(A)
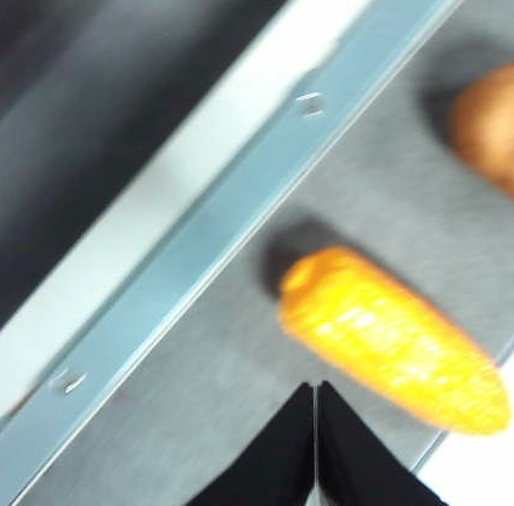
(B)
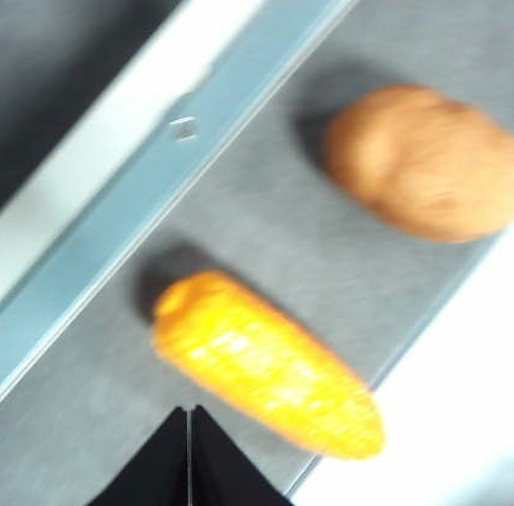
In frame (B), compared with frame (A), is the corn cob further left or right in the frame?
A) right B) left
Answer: B
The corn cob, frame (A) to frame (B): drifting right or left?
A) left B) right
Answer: A
